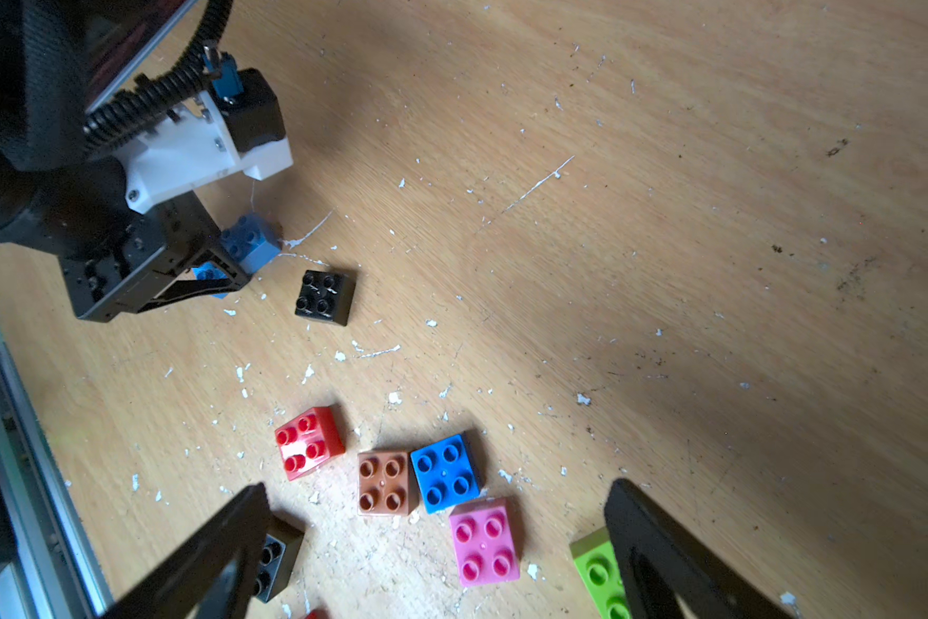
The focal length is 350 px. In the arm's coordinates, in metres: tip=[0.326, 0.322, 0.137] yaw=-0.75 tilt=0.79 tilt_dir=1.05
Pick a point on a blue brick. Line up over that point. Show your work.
Blue brick: pixel (444, 472)
Spot straight below the gripper: (474, 458)
Offset right in the image ~ -0.016 m
Offset up in the image ~ -0.007 m
Image right, in the arm's axes = (cos(yaw), sin(yaw)) = (cos(-0.75), sin(-0.75)) = (0.732, -0.682)
Image up, in the arm's axes = (-sin(yaw), cos(yaw)) = (0.682, 0.732)
Move = offset right * image right + offset up * image up = -0.016 * (0.732, -0.682) + (-0.007) * (0.682, 0.732) = (-0.016, 0.006) m
Target = tip + move = (0.326, 0.322) + (-0.016, 0.006) = (0.310, 0.328) m
Length of the move = sqrt((-0.016)**2 + 0.006**2) = 0.017 m
Lined up before the move (within 0.02 m)? 0.017 < 0.02, so yes
